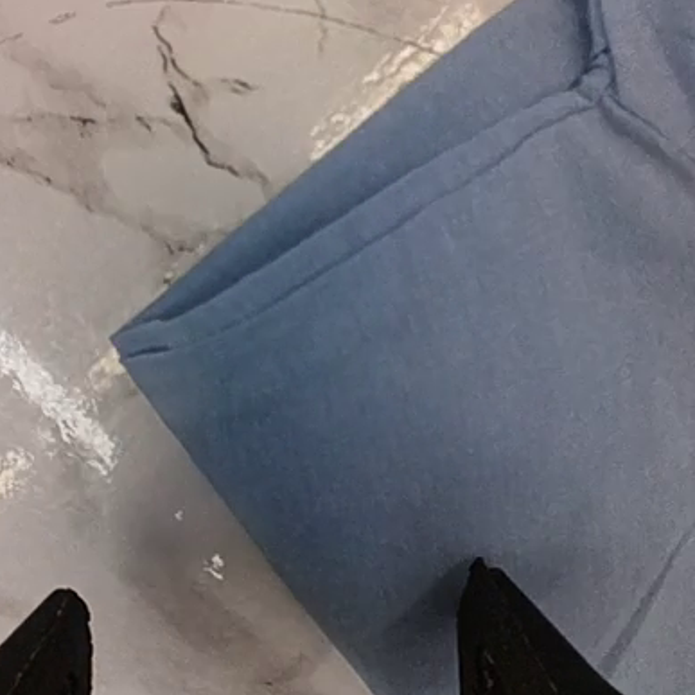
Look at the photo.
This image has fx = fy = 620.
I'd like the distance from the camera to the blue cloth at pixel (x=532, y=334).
About 9.7 cm from the camera.
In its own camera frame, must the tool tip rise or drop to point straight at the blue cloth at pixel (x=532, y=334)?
Shift up.
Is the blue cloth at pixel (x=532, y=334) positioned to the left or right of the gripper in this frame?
right
